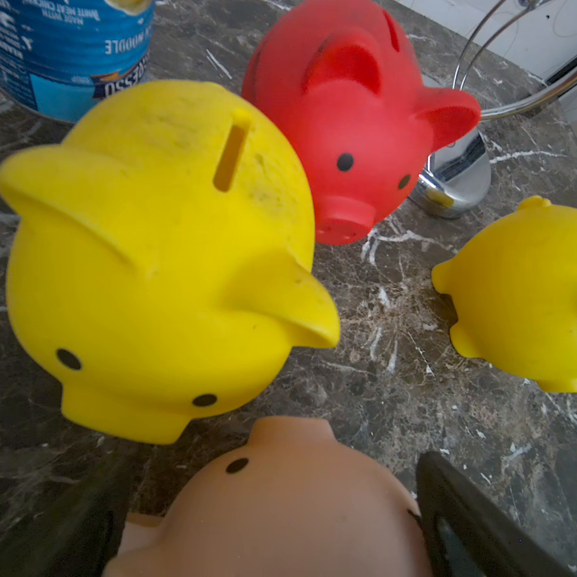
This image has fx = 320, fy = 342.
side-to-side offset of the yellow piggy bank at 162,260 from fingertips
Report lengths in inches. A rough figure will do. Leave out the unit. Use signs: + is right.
-1
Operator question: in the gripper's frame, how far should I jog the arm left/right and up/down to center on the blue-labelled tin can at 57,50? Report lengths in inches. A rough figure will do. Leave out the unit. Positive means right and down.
-4, -4
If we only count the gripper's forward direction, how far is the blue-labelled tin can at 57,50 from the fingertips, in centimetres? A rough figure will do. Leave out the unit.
11
